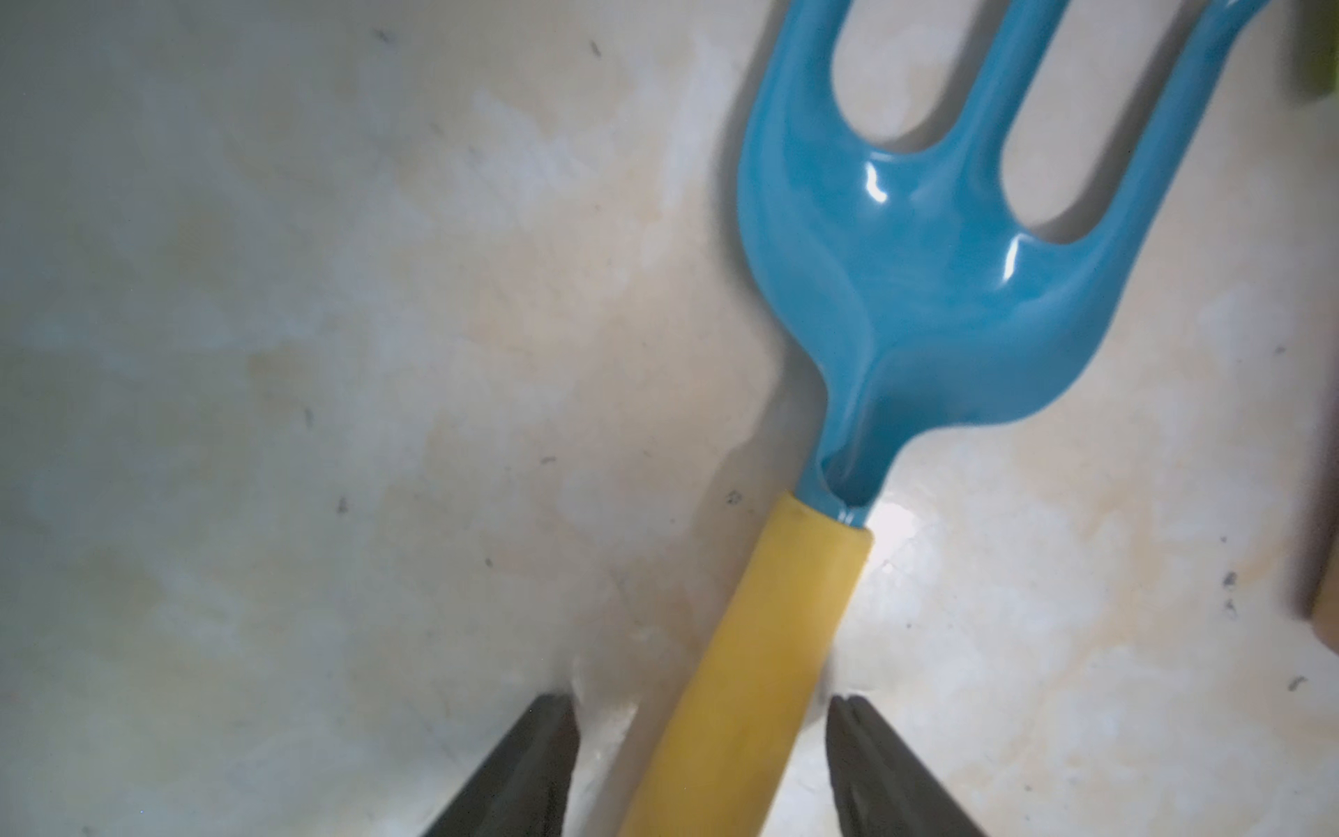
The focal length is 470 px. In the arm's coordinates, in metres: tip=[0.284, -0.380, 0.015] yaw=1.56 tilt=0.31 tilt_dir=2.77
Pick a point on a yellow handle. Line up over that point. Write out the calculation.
Yellow handle: pixel (722, 751)
Spot straight below the gripper: (682, 700)
Error right in the picture: about 0.005 m
Error up in the picture: about 0.004 m
Picture right, in the arm's axes = (cos(yaw), sin(yaw)) = (cos(1.56), sin(1.56)) = (0.011, 1.000)
Picture up, in the arm's axes = (-sin(yaw), cos(yaw)) = (-1.000, 0.011)
Move = error right * picture right + error up * picture up = 0.005 * (0.011, 1.000) + 0.004 * (-1.000, 0.011) = (-0.004, 0.005) m
Target = tip + move = (0.284, -0.380) + (-0.004, 0.005) = (0.280, -0.375) m
Distance to move = sqrt((-0.004)^2 + 0.005^2) = 0.006 m
Lined up to begin with (within 0.02 m)? 0.006 < 0.02, so yes
